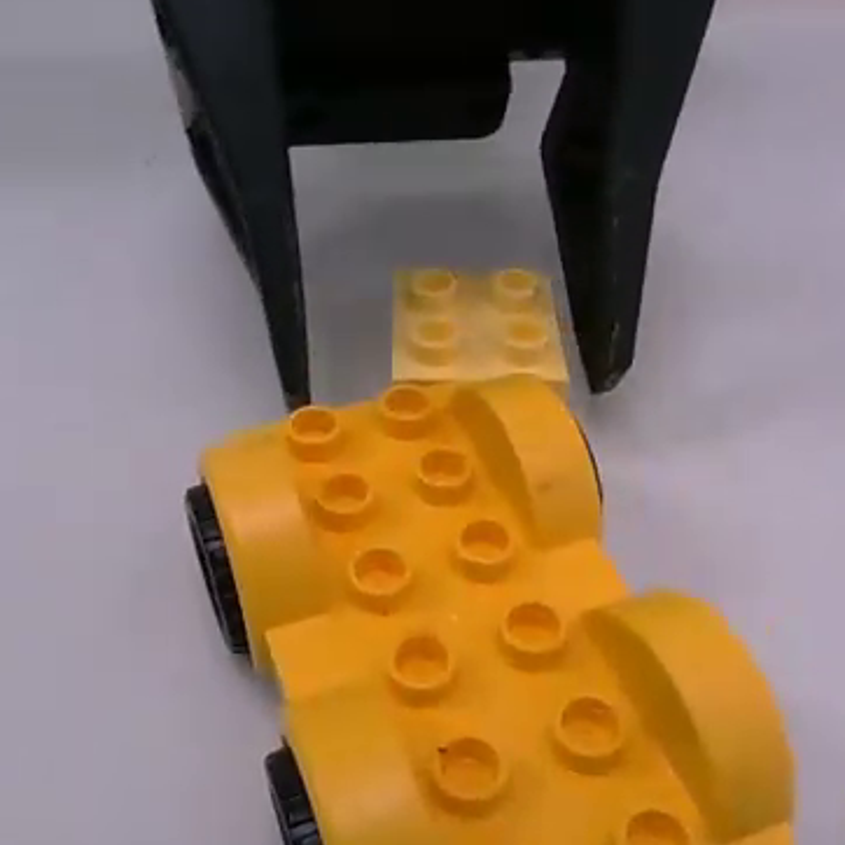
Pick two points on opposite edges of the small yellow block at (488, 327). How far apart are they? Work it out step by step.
Actual size: about 3.1 cm
Edge pixels: (396, 321), (559, 332)
Size in pixels = sqrt((559 - 396)^2 + (332 - 321)^2) = 163 px
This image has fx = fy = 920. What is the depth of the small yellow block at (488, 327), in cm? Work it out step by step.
Distance = focal length * actual size / size in pixels = 920 * 3.1 / 163 = 17.5 cm
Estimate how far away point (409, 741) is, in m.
0.114
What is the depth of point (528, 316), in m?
0.174
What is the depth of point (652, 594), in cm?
12.4
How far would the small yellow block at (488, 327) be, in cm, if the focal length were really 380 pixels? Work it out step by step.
Distance = focal length * actual size / size in pixels = 380 * 3.1 / 163 = 7.2 cm
